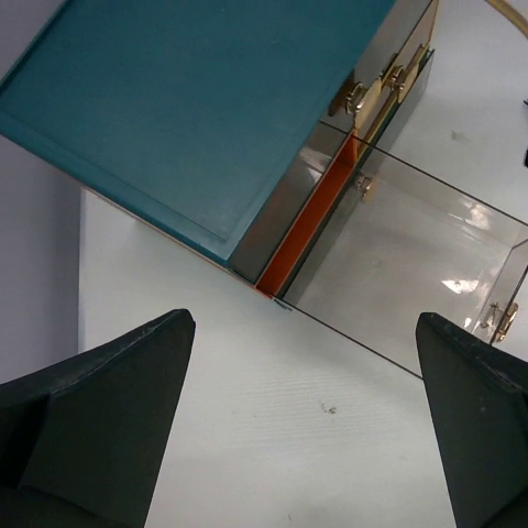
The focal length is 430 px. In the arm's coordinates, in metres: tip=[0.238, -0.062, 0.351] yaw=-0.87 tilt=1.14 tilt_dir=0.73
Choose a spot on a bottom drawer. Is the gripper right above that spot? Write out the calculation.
Bottom drawer: pixel (414, 265)
Spot straight below the gripper: (338, 365)
Offset right in the picture ≈ 0.088 m
Offset up in the picture ≈ 0.112 m
Picture right, in the arm's axes = (cos(yaw), sin(yaw)) = (cos(-0.87), sin(-0.87)) = (0.645, -0.764)
Picture up, in the arm's axes = (-sin(yaw), cos(yaw)) = (0.764, 0.645)
Move = offset right × picture right + offset up × picture up = 0.088 × (0.645, -0.764) + 0.112 × (0.764, 0.645) = (0.142, 0.005) m
New position = tip + move = (0.238, -0.062) + (0.142, 0.005) = (0.380, -0.057) m
Length of the move = √(0.142² + 0.005²) = 0.142 m
Lined up (within 0.02 m)? 0.142 ≥ 0.02, so no
